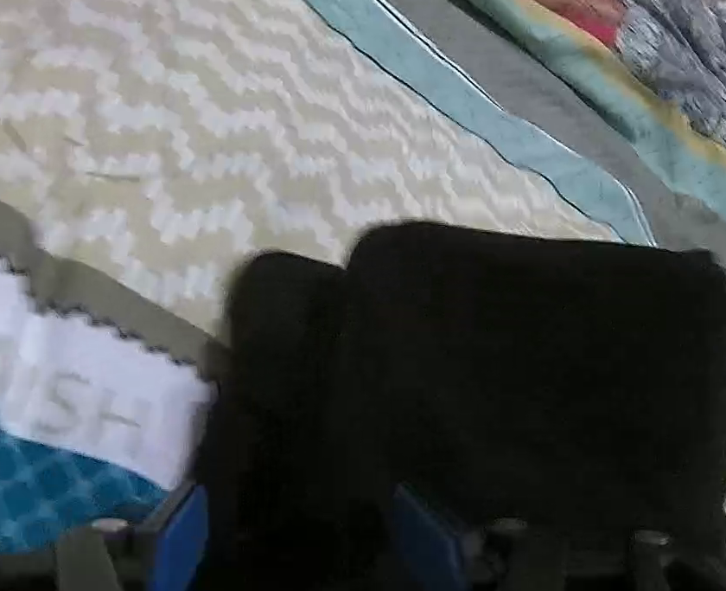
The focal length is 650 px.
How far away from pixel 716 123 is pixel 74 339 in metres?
0.944

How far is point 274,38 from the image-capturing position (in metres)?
0.341

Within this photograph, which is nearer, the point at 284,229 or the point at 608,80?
the point at 284,229

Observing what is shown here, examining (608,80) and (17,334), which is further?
(608,80)

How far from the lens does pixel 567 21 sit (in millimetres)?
654

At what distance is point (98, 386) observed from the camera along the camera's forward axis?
175 mm

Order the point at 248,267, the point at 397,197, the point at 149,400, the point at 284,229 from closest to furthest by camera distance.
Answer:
the point at 149,400 → the point at 248,267 → the point at 284,229 → the point at 397,197

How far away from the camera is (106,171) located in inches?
8.29

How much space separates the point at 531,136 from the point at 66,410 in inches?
17.80

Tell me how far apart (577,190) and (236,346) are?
1.327ft

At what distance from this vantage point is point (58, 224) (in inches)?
7.33

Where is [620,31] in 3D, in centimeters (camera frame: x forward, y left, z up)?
(70.4, -31.9, 32.6)

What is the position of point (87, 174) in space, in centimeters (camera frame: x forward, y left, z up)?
(20.3, 9.2, 4.3)

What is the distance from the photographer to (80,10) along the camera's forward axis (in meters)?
0.241

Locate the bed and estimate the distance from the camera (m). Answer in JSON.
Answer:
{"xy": [33, 9], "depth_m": 0.220}

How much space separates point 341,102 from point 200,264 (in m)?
0.171

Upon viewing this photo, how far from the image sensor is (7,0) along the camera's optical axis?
212 millimetres

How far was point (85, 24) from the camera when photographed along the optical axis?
0.238 meters
